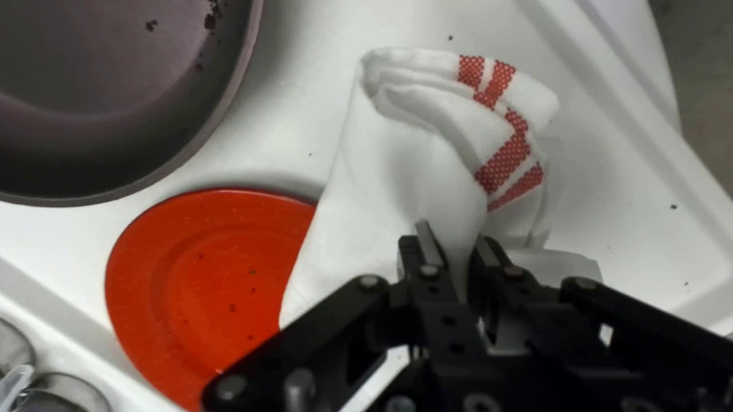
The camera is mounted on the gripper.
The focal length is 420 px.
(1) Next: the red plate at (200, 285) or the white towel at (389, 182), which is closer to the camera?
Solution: The white towel.
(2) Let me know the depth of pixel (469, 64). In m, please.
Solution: Around 0.155m.
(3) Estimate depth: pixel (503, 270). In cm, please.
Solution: Around 13.1cm.
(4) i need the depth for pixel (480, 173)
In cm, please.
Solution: Around 15.7cm.
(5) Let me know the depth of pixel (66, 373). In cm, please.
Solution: Around 42.5cm.
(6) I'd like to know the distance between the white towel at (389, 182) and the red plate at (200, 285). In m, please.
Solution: Around 0.248m.
